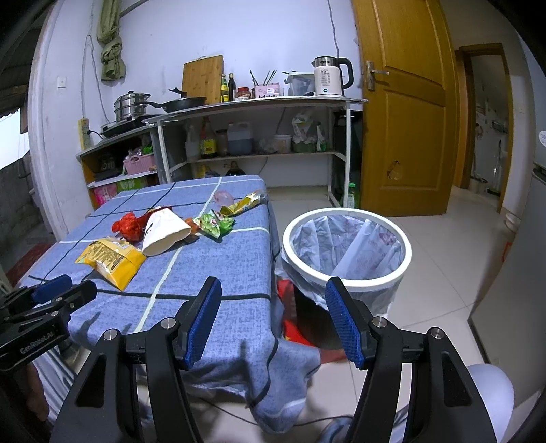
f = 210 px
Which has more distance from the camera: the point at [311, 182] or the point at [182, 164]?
the point at [311, 182]
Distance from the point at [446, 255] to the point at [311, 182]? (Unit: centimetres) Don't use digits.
one hundred eight centimetres
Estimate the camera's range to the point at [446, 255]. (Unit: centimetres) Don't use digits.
eighty-four centimetres
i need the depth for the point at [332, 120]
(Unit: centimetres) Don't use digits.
one hundred twenty-five centimetres
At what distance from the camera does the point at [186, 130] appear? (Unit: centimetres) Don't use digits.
one hundred twenty-one centimetres
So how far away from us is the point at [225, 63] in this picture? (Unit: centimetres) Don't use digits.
one hundred nine centimetres
